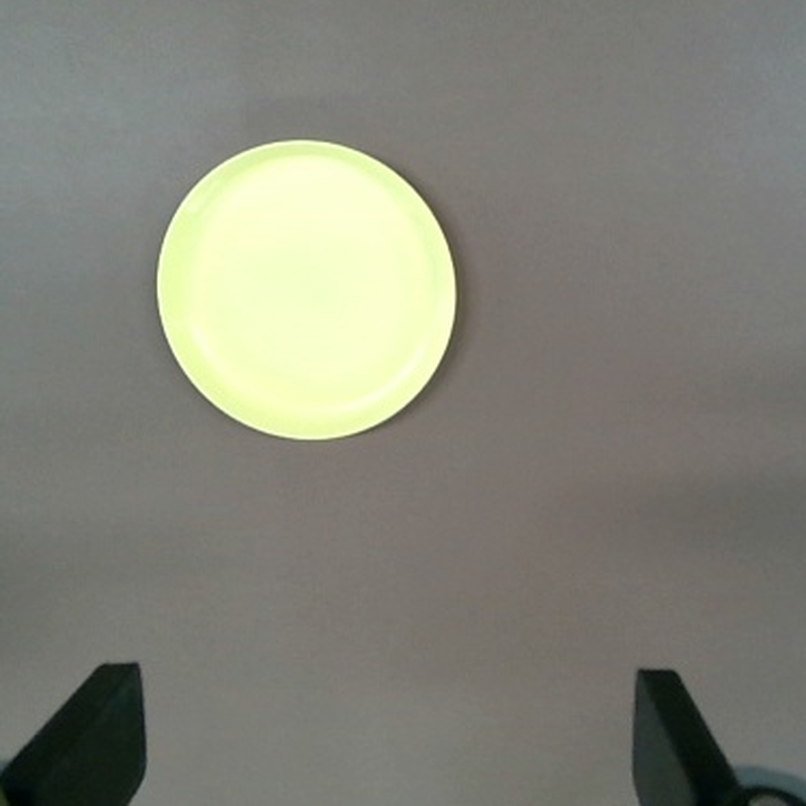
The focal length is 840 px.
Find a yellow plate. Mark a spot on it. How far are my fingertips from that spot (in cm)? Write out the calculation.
Where the fingertips would meet: at (398, 690), depth ≈ 16.4 cm
Yellow plate: at (307, 292), depth ≈ 52.5 cm
Forward = object depth − fingertip depth = 52.5 − 16.4 = 36.1 cm
Right of the fingertips ≈ -8.1 cm
Down from the fingertips ≈ -11.9 cm
Distance = √(forward² + right² + down²) = √(36.1² + (-8.1)² + (-11.9)²) = 38.9 cm
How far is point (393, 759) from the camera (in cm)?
59.3
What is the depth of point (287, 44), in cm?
49.9
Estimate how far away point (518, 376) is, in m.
0.537
